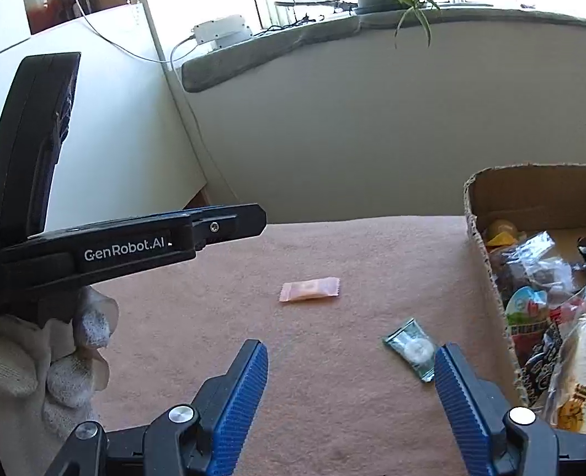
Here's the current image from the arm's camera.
**Question:** Which of point <216, 142> and point <143, 401> is the camera farther from?
**Answer:** Point <216, 142>.

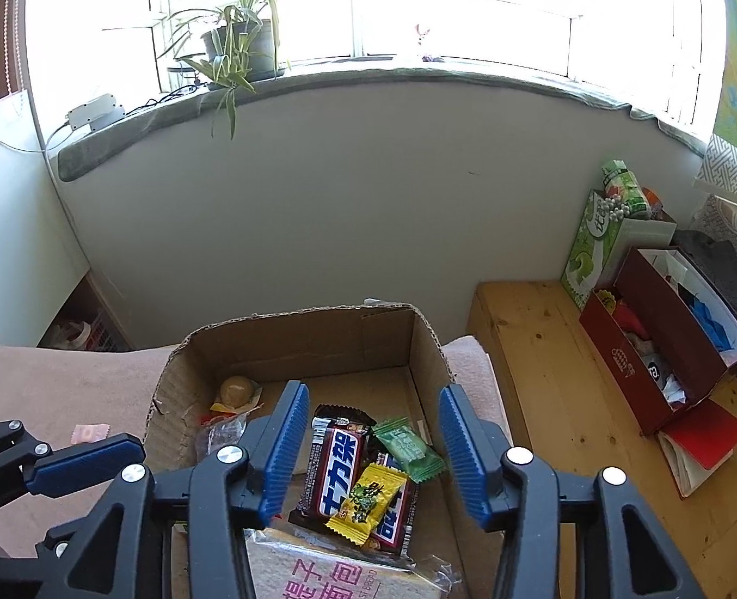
**Question:** Which of point <536, 315> and point <606, 80> is the camera farther from?
**Answer:** Point <606, 80>.

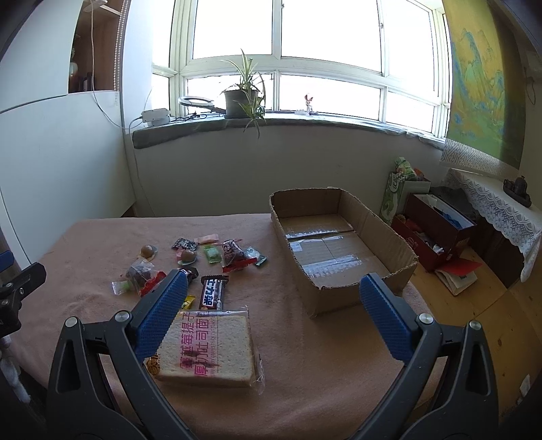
**Question:** Which of point <318, 114> and point <176, 150> is the camera farther from?
**Answer:** Point <318, 114>.

